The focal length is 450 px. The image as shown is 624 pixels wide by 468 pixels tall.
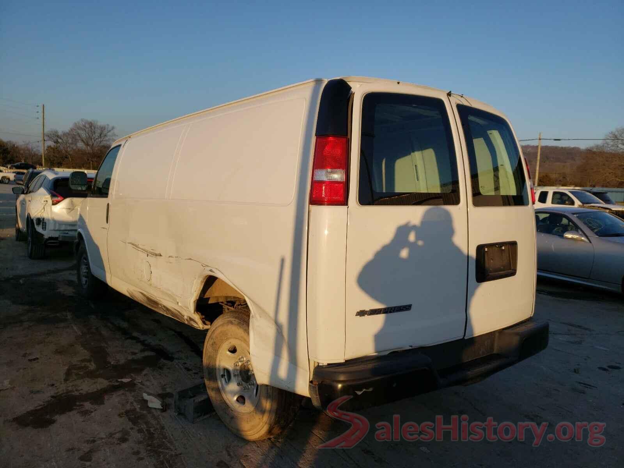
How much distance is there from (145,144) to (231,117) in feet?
6.06

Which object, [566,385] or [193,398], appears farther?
[566,385]

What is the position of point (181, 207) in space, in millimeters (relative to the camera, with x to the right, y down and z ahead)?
(-1082, -221, 3758)

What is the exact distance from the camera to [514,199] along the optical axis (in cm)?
345

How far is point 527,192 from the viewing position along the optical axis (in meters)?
3.63

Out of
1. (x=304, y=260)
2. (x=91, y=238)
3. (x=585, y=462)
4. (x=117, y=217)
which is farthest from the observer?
(x=91, y=238)

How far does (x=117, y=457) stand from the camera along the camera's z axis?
9.82 feet

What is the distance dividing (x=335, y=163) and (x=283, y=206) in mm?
413

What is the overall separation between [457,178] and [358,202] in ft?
2.81

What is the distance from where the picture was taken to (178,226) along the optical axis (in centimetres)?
378

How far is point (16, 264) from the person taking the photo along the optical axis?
31.5 feet

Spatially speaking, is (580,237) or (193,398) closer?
(193,398)

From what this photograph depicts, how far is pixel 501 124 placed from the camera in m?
3.67

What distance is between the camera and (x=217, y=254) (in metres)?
3.26

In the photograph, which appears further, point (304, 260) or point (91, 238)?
point (91, 238)

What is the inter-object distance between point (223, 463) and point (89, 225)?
4360 millimetres

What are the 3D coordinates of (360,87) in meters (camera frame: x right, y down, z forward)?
(0.29, -0.87, 2.69)

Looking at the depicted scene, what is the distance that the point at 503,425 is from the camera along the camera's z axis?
3.52 meters

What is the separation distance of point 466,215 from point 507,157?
973mm

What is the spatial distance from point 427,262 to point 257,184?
119 centimetres

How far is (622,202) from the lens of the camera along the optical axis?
39.8 metres

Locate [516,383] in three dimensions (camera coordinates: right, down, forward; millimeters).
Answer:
(1925, 1410, 4285)

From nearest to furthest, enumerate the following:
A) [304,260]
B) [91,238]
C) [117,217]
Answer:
[304,260]
[117,217]
[91,238]
